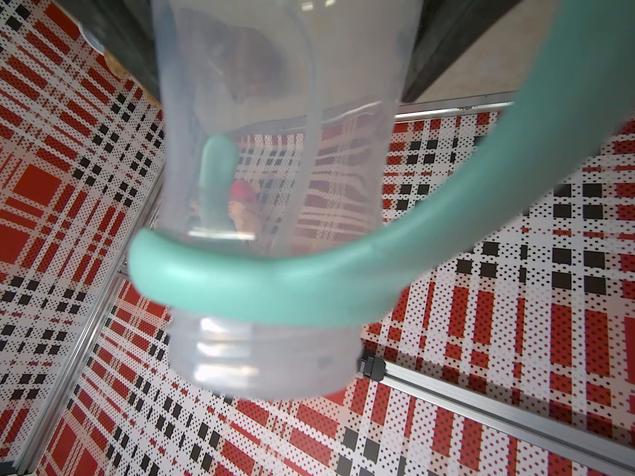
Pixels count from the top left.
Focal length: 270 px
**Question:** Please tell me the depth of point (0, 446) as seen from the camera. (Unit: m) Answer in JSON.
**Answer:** {"answer_m": 0.556}

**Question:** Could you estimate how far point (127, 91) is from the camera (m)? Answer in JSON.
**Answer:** {"answer_m": 0.726}

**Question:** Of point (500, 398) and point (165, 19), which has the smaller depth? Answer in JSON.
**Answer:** {"answer": "point (165, 19)"}

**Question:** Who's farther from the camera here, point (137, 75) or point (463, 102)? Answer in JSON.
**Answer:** {"answer": "point (463, 102)"}

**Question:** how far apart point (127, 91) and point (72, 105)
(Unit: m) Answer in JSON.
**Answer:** {"answer_m": 0.153}

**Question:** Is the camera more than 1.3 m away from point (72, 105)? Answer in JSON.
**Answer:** {"answer": false}

